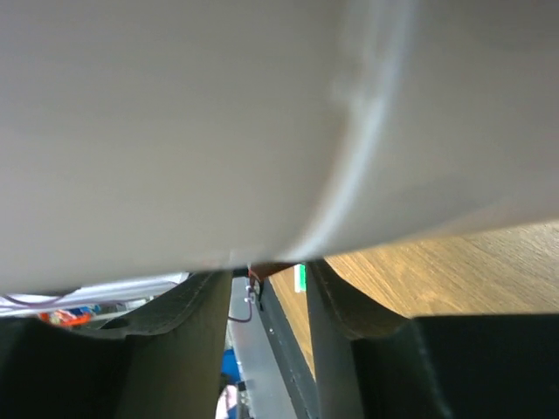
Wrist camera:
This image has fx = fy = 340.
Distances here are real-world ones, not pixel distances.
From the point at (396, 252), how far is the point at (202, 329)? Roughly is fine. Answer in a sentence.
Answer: The straight-line distance between the point at (396, 252) and the point at (202, 329) is 8 inches.
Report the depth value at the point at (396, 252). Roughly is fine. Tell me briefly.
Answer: The scene depth at the point at (396, 252) is 10 inches.
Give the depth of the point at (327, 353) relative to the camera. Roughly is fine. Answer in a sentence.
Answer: From the lens, the point at (327, 353) is about 3 inches away.
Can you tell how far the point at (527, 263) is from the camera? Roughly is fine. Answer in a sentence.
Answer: From the viewpoint of this photo, the point at (527, 263) is 6 inches away.
